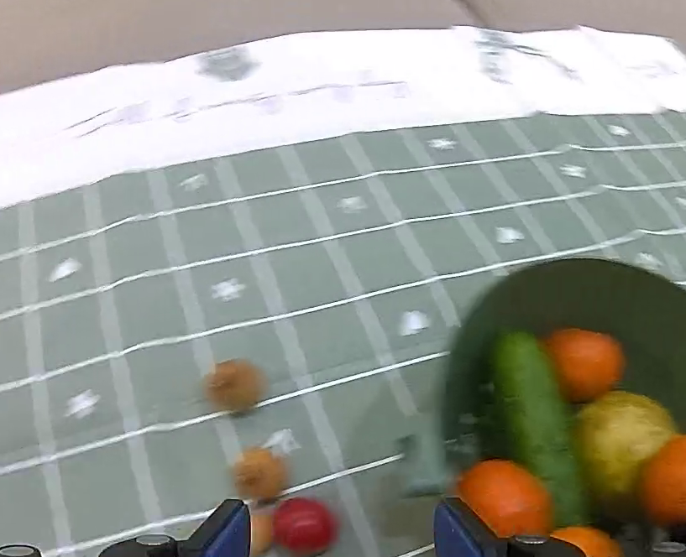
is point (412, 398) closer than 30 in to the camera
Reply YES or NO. YES
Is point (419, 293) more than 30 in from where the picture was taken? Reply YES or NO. NO
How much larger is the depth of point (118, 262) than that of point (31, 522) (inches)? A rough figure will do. 4 in more distance.
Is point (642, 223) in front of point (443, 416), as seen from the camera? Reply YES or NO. NO
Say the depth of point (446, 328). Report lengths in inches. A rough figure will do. Looks like 14 in.
